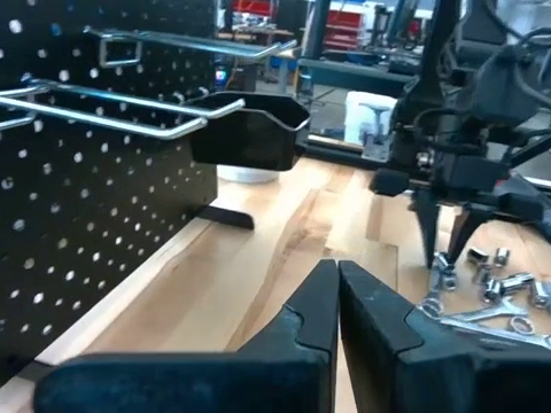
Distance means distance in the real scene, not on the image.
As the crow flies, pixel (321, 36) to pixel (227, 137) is 979 millimetres.
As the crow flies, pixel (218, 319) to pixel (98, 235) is 118 millimetres.
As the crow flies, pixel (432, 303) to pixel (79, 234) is 307 millimetres.
